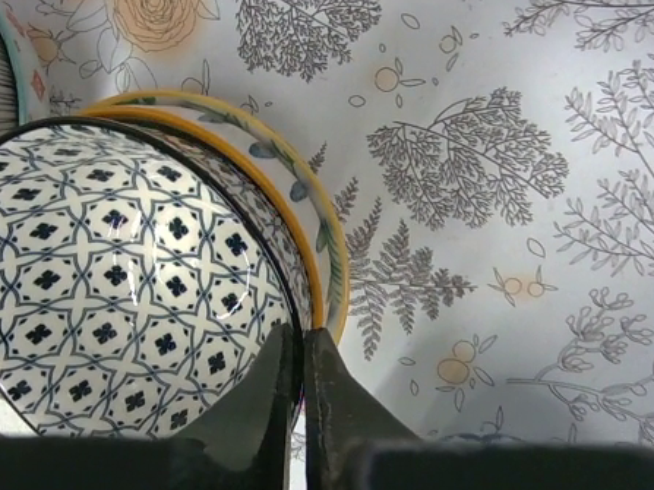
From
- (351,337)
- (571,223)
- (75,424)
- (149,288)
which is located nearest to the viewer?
(75,424)

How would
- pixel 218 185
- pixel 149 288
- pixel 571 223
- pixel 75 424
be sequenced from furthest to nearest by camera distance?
pixel 571 223 > pixel 149 288 > pixel 75 424 > pixel 218 185

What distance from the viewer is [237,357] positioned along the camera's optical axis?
197mm

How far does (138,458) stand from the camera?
1.30 inches

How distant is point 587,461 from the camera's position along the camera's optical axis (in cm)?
3.4

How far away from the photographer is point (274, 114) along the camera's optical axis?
23.3 centimetres

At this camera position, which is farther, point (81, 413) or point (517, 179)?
point (517, 179)

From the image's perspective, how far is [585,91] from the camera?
0.216 m

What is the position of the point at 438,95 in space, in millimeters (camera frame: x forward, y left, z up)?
(223, -42, 57)

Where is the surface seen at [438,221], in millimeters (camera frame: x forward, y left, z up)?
(231, -44, 9)

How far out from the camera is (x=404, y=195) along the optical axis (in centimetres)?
23.1

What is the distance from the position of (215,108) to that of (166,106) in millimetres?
15

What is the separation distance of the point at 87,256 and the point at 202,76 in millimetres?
89

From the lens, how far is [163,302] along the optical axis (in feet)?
0.673

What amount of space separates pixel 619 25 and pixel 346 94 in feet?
0.330

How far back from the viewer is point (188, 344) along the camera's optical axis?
0.666ft

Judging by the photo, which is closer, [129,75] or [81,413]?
[81,413]

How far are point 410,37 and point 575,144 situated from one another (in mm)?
74

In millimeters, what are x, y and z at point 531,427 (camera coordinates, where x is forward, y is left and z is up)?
(241, -86, -77)

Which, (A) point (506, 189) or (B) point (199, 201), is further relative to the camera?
(A) point (506, 189)

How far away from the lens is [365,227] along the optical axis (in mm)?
236

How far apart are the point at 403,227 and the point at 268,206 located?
0.099 metres

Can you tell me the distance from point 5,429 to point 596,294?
28.4 cm
